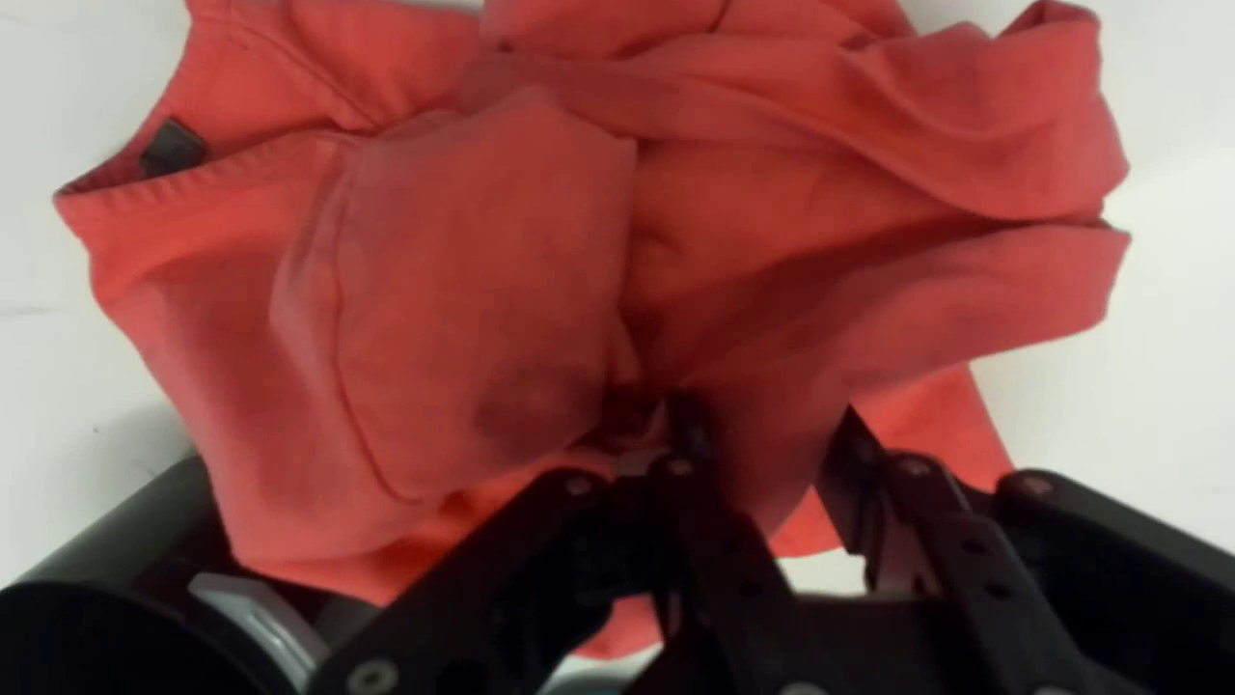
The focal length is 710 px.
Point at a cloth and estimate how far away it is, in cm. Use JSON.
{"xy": [542, 206], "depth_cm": 15.1}
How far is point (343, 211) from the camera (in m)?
0.160
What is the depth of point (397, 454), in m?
0.151
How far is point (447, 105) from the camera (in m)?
0.209
